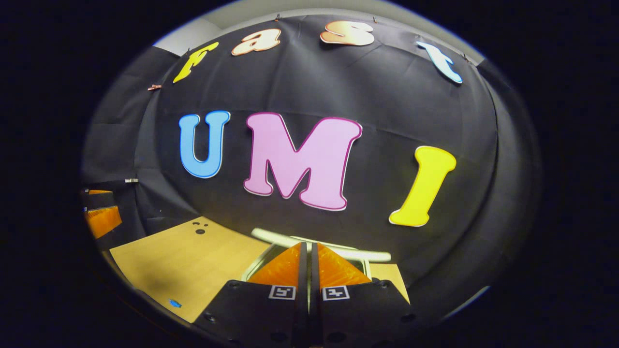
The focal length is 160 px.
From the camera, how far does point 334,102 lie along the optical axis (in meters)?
0.38

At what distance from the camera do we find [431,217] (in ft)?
1.25

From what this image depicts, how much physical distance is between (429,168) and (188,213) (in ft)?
3.78

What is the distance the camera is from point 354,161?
408mm

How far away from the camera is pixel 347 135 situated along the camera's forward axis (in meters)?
0.39

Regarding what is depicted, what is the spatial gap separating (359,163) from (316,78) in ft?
1.03

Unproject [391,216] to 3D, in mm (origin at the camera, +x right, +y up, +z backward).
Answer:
(256, -132, -423)

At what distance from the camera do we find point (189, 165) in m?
0.53

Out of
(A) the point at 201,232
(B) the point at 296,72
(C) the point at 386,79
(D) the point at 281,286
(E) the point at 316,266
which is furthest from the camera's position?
(A) the point at 201,232

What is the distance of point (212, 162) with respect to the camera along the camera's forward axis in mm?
504

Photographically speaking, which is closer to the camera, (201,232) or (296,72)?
(296,72)

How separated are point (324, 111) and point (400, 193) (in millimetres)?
343

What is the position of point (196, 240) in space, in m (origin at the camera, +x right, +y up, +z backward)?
(-0.515, -0.320, -0.508)

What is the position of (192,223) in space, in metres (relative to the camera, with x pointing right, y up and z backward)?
(-0.642, -0.276, -0.630)

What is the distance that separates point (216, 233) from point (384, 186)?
75.7 cm

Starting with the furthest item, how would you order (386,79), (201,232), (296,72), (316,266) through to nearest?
(201,232)
(296,72)
(386,79)
(316,266)

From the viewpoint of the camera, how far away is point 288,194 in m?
0.48

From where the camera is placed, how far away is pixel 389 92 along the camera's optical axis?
12.97 inches

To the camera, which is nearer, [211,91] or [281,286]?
[281,286]

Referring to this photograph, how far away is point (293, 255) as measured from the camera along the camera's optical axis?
0.383 ft

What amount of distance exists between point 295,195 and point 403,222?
1.210 ft

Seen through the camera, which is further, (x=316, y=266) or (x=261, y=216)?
(x=261, y=216)

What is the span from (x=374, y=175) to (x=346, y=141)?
0.13 m
